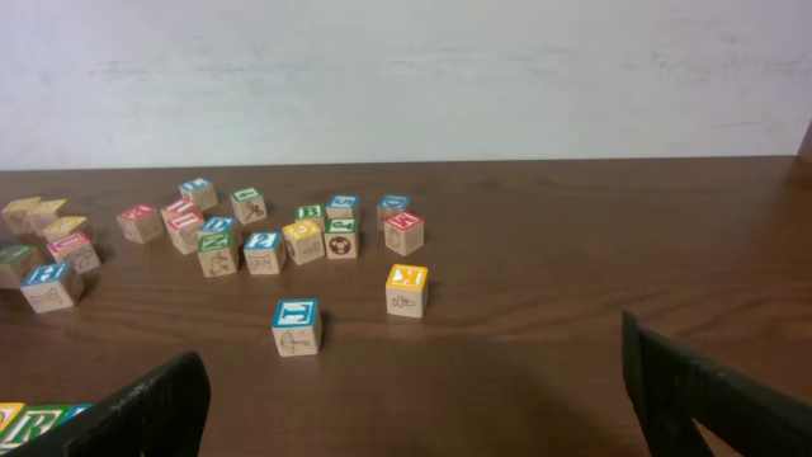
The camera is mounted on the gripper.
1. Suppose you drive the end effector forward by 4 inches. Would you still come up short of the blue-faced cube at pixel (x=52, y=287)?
yep
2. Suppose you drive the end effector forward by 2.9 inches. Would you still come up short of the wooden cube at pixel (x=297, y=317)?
yep
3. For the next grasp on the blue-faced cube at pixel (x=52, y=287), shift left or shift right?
For the blue-faced cube at pixel (x=52, y=287), it's left.
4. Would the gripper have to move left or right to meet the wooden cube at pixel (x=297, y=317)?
left
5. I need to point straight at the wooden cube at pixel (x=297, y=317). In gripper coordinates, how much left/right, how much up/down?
Aligning the claw with the wooden cube at pixel (x=297, y=317) in the gripper's frame takes 3.1 inches left and 4.5 inches down.
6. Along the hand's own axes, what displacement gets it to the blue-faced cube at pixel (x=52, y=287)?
The gripper should go 11.8 inches left, 4.8 inches down and 8.7 inches forward.
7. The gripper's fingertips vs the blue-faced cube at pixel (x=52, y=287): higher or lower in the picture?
The gripper's fingertips are lower in the picture.
